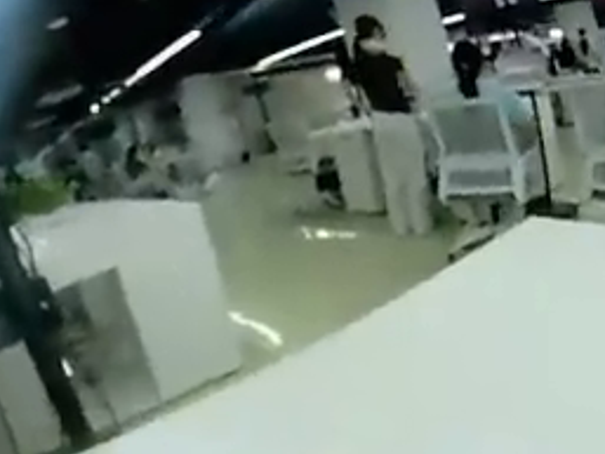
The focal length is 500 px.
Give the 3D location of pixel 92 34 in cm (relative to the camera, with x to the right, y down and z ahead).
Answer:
(-192.6, -196.4, 432.5)

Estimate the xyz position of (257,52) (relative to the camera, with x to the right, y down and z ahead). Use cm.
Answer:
(-39.6, -186.4, 510.3)

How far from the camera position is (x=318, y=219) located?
14.779ft

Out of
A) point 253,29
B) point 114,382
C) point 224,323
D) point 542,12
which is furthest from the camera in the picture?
point 253,29

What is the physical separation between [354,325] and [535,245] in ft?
1.083

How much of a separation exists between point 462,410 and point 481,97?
232.7 cm

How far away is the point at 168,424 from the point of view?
43.1cm

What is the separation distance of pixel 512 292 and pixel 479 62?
219.1cm

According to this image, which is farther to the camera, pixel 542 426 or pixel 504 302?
pixel 504 302

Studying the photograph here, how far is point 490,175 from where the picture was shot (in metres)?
2.497

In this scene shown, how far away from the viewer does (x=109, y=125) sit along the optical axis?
4.469 meters

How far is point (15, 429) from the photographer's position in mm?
1486

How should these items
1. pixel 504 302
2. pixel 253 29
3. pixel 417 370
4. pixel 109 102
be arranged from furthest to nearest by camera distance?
pixel 253 29 > pixel 109 102 > pixel 504 302 > pixel 417 370

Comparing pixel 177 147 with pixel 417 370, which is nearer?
pixel 417 370

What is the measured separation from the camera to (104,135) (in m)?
4.455

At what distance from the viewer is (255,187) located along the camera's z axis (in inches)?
193.63

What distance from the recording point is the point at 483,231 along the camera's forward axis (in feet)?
9.275

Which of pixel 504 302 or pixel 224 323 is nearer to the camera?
pixel 504 302

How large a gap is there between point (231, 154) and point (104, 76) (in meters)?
1.502

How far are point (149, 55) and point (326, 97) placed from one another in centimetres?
182.9

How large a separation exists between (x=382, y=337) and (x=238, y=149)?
4.689m

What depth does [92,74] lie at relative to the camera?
171.85 inches

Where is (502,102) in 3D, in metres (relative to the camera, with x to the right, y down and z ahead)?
(1.059, -0.644, 2.372)
